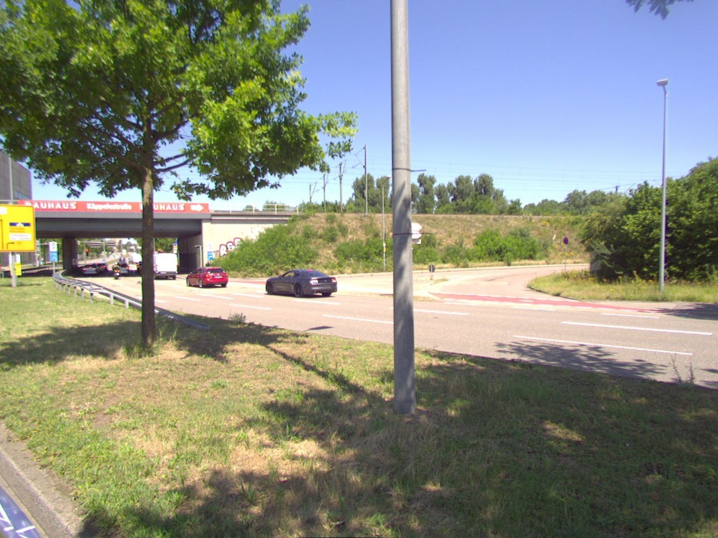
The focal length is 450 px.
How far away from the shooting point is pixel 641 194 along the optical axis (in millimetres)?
24687

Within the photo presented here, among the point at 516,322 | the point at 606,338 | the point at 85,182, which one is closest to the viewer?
the point at 85,182

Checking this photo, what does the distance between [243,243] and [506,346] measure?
1679 inches

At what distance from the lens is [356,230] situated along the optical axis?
5108 cm

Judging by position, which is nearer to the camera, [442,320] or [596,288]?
[442,320]

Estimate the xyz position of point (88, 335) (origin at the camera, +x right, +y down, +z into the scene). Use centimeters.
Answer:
(-581, 139, 942)

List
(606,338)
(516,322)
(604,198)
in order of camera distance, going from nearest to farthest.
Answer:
1. (606,338)
2. (516,322)
3. (604,198)

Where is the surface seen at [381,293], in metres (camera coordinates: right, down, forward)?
(1.23, 1.33, 24.44)

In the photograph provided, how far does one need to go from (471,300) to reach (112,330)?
50.2 feet

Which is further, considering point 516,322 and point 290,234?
point 290,234

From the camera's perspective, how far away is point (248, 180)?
23.2ft

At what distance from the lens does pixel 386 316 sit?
45.3 ft

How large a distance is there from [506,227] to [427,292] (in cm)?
3765

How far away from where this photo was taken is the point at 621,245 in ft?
83.7

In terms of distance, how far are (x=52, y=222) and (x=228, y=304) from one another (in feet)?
126

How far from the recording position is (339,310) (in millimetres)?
15953

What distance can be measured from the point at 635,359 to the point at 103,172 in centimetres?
906

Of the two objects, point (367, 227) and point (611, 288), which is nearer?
point (611, 288)

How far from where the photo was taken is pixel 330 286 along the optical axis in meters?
21.0

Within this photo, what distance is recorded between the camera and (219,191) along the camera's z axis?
6607mm

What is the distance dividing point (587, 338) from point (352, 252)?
36645mm

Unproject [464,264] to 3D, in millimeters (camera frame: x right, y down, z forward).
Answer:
(10802, -451, 46243)

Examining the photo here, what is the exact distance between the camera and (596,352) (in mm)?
7831
